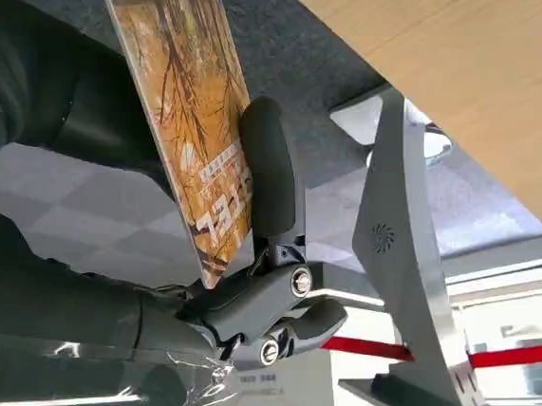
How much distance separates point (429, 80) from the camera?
0.246m

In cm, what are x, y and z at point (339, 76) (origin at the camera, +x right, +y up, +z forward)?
(21.9, 40.6, 131.7)

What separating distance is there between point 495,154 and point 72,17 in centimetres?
110.3

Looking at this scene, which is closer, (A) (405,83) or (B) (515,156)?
(A) (405,83)

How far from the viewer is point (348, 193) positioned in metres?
2.116

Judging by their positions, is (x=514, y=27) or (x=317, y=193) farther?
(x=317, y=193)

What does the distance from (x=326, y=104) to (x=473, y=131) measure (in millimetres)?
1186

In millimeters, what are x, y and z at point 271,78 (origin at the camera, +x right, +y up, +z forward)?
(3, 398, 1311)

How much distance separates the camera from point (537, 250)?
2.939 metres

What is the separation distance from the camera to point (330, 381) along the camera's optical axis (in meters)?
2.844

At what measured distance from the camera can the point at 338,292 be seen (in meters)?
3.244

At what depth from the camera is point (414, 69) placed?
23.8cm

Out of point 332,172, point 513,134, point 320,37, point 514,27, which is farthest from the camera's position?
point 332,172

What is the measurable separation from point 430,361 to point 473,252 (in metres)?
2.498

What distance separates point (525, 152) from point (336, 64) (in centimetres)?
101.7

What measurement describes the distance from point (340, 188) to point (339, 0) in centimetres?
188.1

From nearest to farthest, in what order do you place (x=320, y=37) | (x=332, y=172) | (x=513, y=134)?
(x=513, y=134) < (x=320, y=37) < (x=332, y=172)

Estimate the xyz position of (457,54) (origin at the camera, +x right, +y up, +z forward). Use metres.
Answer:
(0.104, 0.083, 0.228)

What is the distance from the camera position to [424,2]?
197 mm

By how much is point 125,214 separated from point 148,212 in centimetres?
13.1

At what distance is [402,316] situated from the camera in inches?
43.80

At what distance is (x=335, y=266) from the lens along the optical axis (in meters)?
3.303
